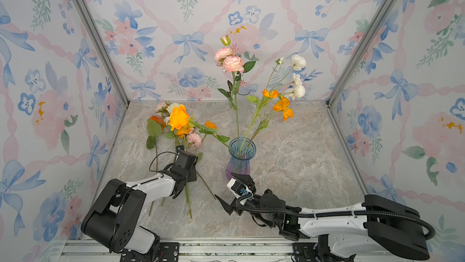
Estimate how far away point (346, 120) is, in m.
1.124
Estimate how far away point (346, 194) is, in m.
0.902
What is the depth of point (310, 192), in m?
0.906
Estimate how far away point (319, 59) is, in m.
1.057
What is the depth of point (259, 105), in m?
0.742
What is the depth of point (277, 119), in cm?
115.8
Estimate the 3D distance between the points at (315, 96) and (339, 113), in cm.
15.8
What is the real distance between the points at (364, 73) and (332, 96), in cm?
24.2
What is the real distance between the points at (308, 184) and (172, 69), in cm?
85.0
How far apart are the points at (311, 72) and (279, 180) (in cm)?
59.6
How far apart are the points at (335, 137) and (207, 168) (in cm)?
66.3
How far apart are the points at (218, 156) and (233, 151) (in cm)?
22.7
